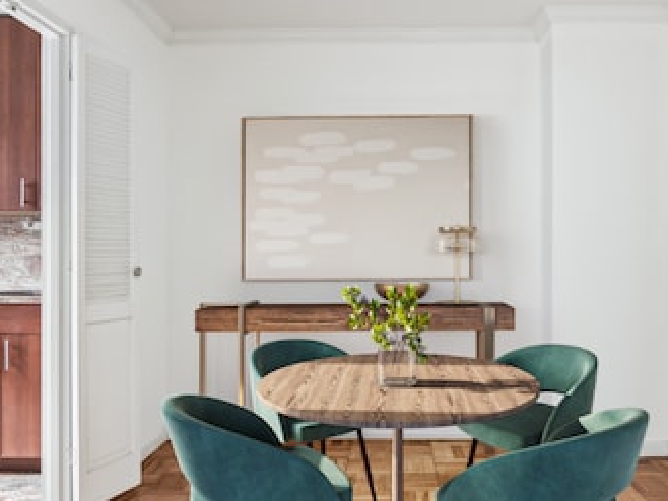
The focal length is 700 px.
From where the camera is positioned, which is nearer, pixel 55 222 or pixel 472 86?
pixel 55 222

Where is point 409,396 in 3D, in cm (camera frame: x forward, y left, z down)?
(223, -24, 47)

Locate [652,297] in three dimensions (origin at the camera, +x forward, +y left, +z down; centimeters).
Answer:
(399, -187, 27)

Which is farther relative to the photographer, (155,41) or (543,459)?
(155,41)

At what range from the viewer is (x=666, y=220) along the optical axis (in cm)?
401

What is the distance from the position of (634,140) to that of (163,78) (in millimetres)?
2907

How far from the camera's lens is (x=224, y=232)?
460 centimetres

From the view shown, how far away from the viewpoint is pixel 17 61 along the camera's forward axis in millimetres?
4053

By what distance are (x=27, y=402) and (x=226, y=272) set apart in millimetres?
1351

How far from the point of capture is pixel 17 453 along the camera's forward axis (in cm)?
395

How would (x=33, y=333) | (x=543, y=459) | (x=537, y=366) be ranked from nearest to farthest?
(x=543, y=459)
(x=537, y=366)
(x=33, y=333)

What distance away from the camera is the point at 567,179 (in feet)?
13.2

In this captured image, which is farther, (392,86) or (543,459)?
(392,86)

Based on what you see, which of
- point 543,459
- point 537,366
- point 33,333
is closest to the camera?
point 543,459

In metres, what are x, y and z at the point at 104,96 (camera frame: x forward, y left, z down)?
(3.55, 1.12, -0.76)

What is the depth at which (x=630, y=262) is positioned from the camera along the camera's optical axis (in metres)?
4.00

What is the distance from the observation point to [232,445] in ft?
6.21

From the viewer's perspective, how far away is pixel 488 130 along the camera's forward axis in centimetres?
447

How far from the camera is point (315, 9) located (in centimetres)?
412

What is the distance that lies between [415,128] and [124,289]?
6.50ft

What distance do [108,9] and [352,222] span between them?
5.91 feet

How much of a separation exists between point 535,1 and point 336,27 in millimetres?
1246

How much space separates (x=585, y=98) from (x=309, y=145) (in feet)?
5.58
